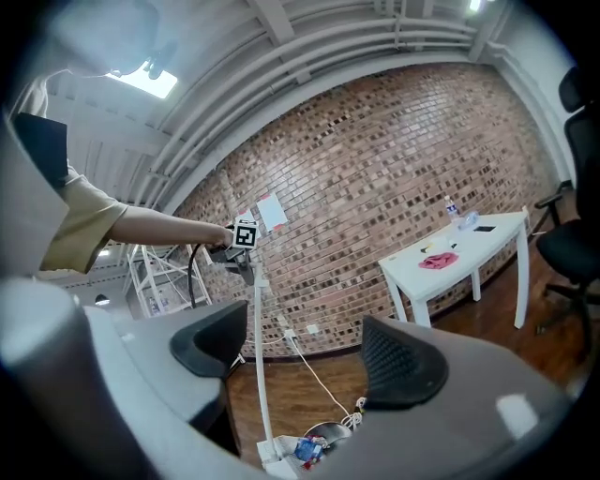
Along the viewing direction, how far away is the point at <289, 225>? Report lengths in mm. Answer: 1189
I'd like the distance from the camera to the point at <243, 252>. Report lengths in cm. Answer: 38.1
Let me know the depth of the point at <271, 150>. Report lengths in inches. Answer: 48.0
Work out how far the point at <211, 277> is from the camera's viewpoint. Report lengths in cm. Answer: 150.6
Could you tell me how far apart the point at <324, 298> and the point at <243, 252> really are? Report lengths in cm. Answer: 95.4
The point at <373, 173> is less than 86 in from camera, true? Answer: yes
